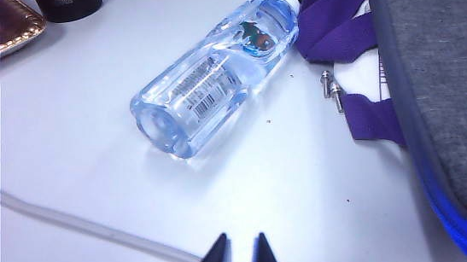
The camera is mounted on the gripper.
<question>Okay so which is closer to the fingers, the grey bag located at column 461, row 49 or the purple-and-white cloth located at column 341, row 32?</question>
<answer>The grey bag.</answer>
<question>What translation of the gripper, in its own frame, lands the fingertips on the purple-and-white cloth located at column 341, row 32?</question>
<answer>Right by 2.2 inches, down by 1.8 inches and forward by 8.7 inches.</answer>
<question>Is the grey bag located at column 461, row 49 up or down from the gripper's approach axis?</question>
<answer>Down.</answer>
